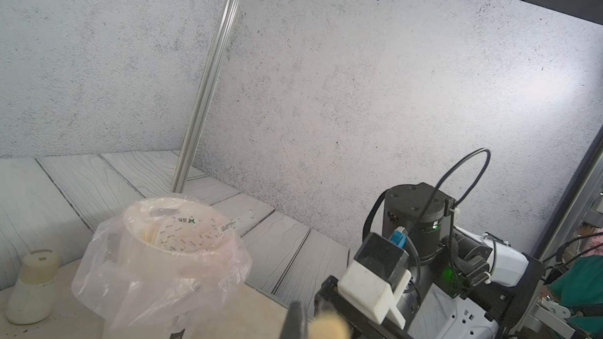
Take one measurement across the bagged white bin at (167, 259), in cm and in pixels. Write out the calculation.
True span: about 21.2 cm
Edges: (97, 228), (203, 319)
Span in the image = sqrt((203 - 97)^2 + (319 - 228)^2) = 140 px
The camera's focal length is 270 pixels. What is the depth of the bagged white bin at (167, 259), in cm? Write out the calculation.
Distance = focal length * true span / span in the image = 270 * 21.2 / 140 = 40.9 cm
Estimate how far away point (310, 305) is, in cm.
81.7
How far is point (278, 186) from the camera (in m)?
0.83
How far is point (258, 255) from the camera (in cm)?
84.4
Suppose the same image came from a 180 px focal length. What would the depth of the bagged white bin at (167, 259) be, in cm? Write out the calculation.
Distance = focal length * true span / span in the image = 180 * 21.2 / 140 = 27.3 cm
